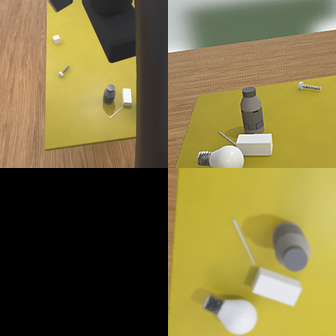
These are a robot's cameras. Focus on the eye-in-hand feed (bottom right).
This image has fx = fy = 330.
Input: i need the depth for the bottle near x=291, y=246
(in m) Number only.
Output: 0.396
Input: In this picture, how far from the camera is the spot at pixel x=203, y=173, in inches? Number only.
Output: 18.2
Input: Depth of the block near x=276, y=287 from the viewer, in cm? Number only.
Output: 48.3
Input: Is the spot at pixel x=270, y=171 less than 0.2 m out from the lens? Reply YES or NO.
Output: NO
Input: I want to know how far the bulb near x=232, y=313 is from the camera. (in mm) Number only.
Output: 481
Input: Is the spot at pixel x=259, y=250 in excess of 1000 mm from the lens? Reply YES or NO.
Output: NO
